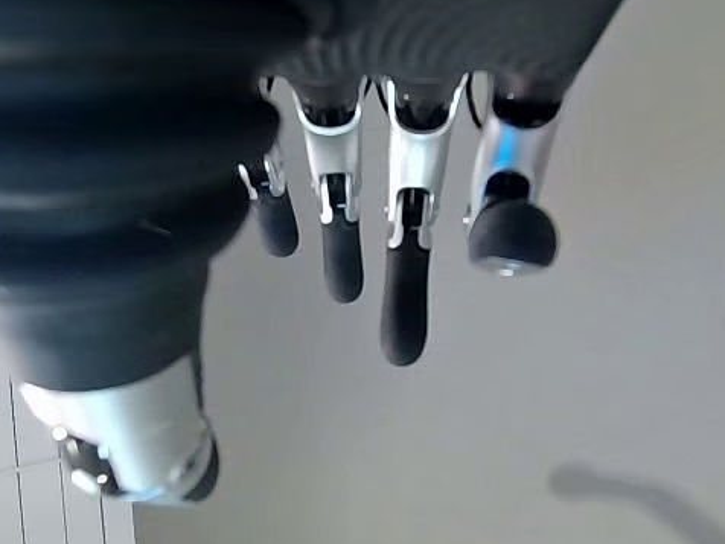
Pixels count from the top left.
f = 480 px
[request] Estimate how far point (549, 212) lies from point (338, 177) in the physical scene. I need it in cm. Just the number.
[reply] 28.5
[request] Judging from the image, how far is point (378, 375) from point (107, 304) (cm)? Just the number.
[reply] 45.9
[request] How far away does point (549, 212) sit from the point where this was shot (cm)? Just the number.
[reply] 40.1
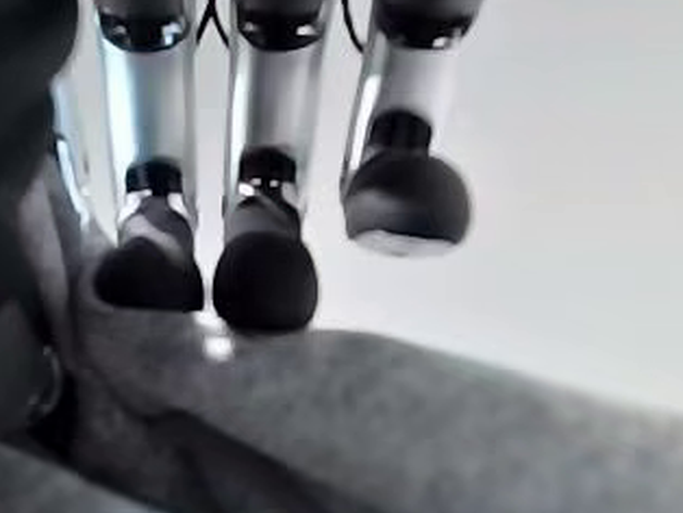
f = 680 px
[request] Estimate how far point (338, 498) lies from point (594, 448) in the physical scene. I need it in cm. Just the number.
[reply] 2.9
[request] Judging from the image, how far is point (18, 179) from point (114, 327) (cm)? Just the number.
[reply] 3.3
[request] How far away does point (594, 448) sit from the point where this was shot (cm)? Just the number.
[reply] 8.5
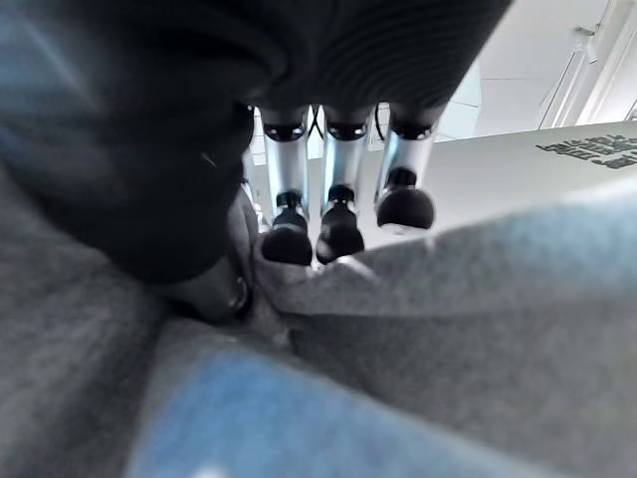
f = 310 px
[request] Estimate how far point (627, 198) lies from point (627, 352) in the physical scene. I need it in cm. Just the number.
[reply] 3.4
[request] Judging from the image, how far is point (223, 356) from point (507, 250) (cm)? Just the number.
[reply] 7.4
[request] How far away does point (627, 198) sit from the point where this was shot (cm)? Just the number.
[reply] 7.1
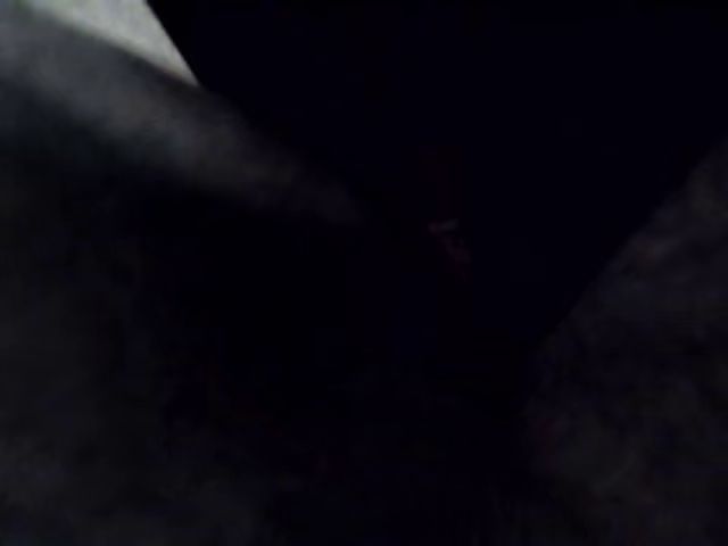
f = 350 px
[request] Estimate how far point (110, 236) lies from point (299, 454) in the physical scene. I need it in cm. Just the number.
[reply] 4.4
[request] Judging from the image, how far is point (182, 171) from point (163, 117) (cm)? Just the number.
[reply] 1.0
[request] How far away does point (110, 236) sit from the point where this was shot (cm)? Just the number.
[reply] 5.3
